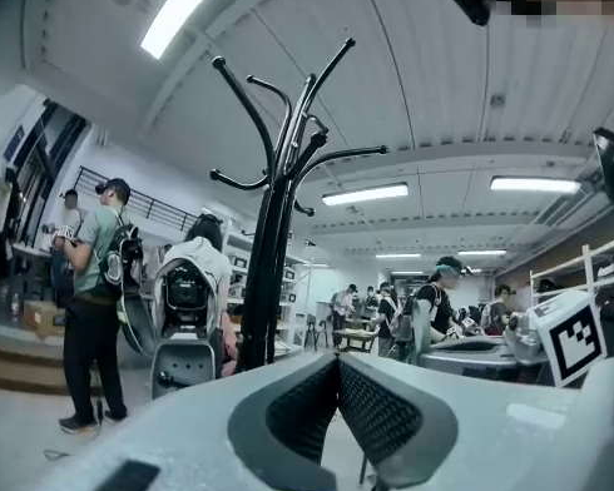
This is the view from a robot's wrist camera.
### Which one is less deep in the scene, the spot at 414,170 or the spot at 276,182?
The spot at 276,182 is the nearer one.

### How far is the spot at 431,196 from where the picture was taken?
The spot at 431,196 sits about 2.61 meters away.

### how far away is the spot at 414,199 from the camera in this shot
Looks like 2.83 meters.

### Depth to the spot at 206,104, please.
It's about 1.71 meters away.

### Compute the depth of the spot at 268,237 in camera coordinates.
Estimated at 0.30 meters.

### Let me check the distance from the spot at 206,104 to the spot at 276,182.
Estimated: 2.22 meters.

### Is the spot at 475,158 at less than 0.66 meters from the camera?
No.

